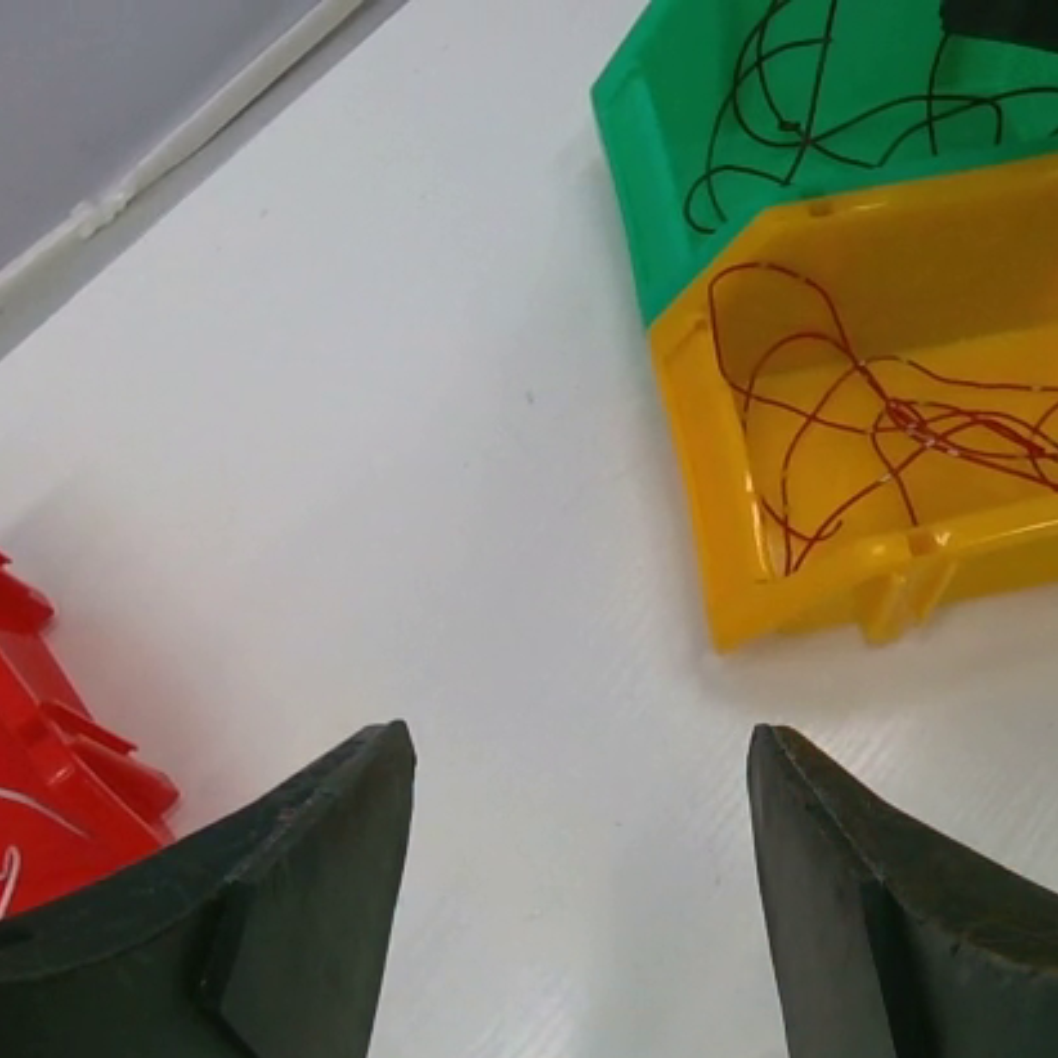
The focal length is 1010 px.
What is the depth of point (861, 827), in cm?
10.0
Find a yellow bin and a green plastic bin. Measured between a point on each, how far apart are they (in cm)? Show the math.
Yellow bin: pixel (1041, 371), depth ≈ 36.1 cm
Green plastic bin: pixel (709, 83), depth ≈ 38.6 cm
Offset in the image plane ≈ 16.6 cm
Depth offset = 38.6 − 36.1 = 2.5 cm
Total distance = √(offset in the image plane² + depth offset²) = √(16.6² + 2.5²) = 16.8 cm
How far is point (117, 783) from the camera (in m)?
0.295
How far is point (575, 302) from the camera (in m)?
0.399
